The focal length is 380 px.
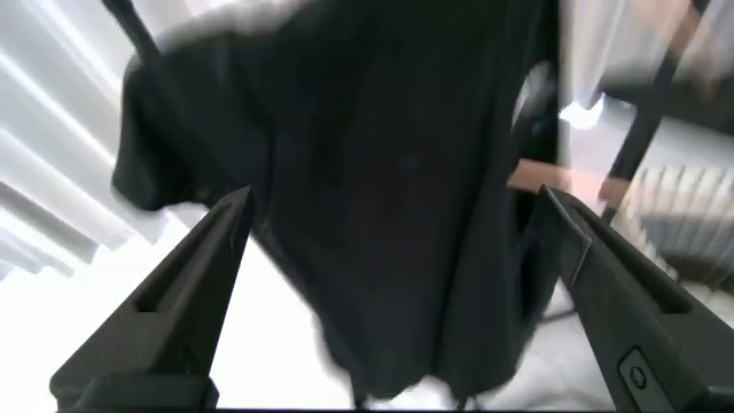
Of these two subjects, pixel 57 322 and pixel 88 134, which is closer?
pixel 88 134

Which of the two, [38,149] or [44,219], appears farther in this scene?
[44,219]

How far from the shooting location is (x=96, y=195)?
1.31 metres

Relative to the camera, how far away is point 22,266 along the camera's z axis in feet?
4.97

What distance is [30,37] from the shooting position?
36.01 inches

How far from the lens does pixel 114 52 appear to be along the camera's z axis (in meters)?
0.98

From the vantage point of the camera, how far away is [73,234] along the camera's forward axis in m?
1.45

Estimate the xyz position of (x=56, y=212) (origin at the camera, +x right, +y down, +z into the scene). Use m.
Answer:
(-1.105, 0.017, 1.334)

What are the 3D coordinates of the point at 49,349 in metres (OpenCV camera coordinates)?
(-1.155, 0.522, 1.365)

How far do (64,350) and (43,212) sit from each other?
507 mm

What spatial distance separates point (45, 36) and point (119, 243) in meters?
0.87

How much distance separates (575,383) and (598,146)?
886 millimetres

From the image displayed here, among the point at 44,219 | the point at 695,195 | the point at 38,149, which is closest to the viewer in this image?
the point at 695,195

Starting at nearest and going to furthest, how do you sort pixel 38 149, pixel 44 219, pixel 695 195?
pixel 695 195, pixel 38 149, pixel 44 219

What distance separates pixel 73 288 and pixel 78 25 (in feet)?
3.56

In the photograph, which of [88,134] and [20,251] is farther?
[20,251]

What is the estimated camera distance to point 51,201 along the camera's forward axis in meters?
1.29

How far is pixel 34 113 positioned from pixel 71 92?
126 mm

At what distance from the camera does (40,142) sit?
1119 mm

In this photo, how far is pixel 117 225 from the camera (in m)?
1.44

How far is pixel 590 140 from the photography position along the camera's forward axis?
1431 millimetres

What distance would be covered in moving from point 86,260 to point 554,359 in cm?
177.2

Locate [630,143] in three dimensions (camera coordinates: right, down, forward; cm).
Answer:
(46.8, -11.2, 64.4)
